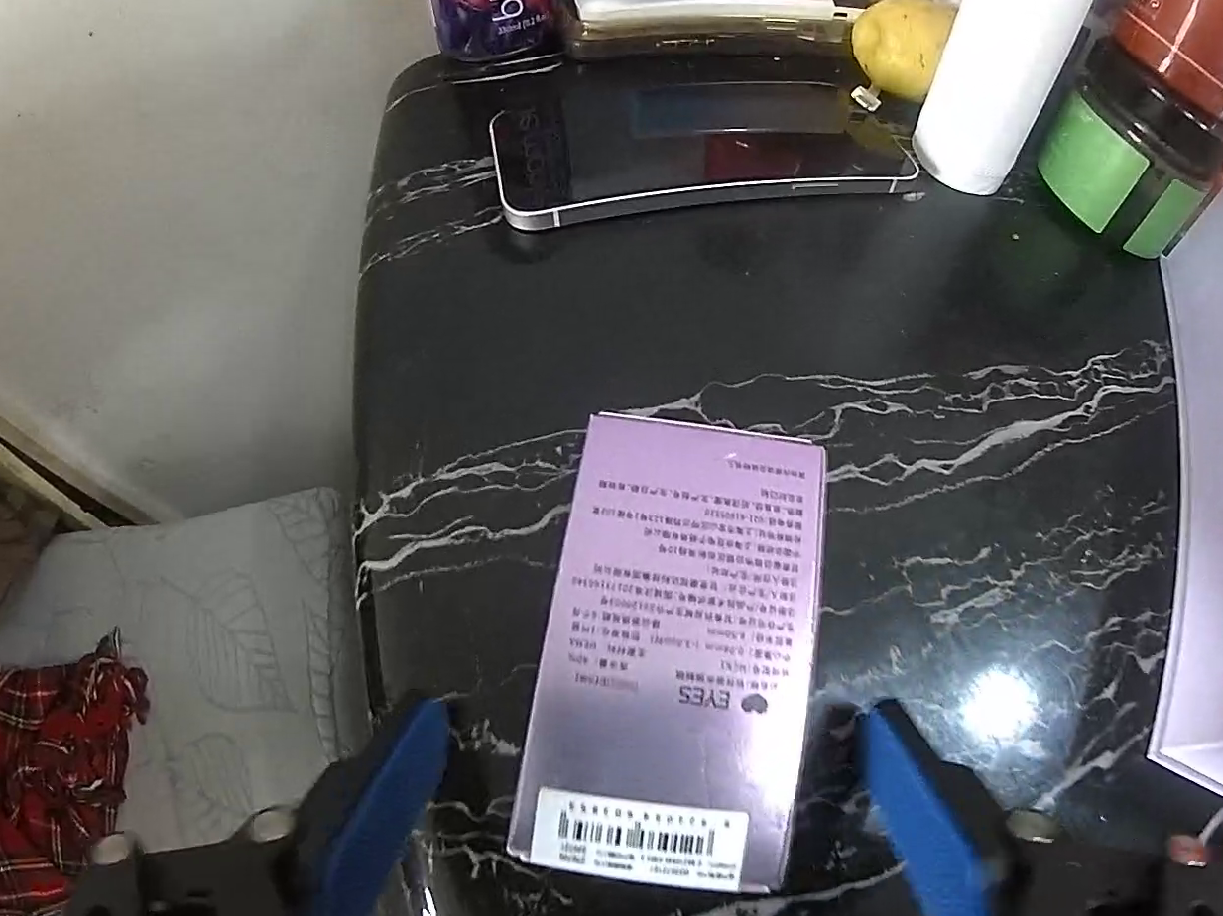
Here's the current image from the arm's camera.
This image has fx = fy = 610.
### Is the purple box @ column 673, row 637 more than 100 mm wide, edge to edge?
no

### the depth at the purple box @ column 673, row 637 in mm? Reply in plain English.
The depth of the purple box @ column 673, row 637 is 109 mm.

